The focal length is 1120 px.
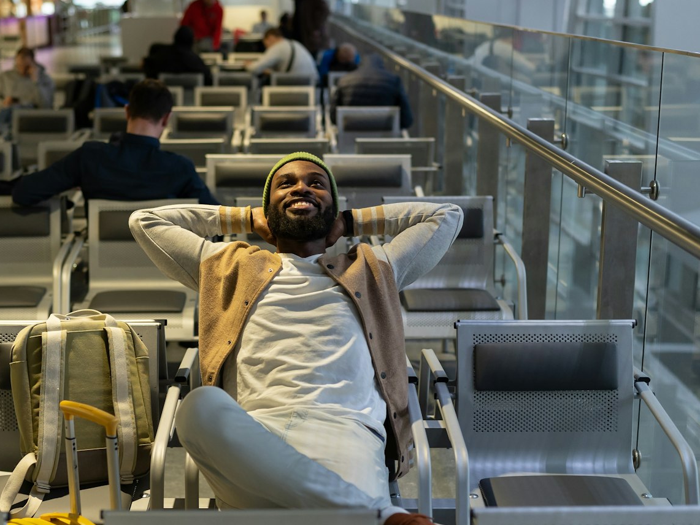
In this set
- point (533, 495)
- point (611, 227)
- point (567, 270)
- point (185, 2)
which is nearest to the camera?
point (533, 495)

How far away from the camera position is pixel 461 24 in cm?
856

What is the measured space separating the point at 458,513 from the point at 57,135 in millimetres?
5974

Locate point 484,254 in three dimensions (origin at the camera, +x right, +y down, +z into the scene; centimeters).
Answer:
(55, -3, 456)

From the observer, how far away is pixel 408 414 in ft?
9.57

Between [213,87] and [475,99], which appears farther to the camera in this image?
[213,87]

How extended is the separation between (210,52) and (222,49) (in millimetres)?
4406

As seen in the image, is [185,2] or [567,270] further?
[185,2]

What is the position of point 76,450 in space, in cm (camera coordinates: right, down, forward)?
(-66, 45, 264)

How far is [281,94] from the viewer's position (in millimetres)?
8880

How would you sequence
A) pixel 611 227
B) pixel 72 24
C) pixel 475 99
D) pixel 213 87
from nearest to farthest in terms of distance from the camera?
1. pixel 611 227
2. pixel 475 99
3. pixel 213 87
4. pixel 72 24

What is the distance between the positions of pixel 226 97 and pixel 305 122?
1.99 metres

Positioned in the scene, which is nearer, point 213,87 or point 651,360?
point 651,360

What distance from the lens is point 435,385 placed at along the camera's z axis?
3052 millimetres

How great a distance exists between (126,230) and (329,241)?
175cm

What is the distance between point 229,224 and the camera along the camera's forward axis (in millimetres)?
3233

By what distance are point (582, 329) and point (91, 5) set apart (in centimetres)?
7053

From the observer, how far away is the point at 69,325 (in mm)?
2897

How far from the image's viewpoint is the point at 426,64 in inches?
368

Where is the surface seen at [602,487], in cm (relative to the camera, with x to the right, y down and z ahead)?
(64, 57, 282)

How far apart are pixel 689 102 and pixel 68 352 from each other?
8.26 feet

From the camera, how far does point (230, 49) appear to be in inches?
860

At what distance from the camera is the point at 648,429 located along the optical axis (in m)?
3.45
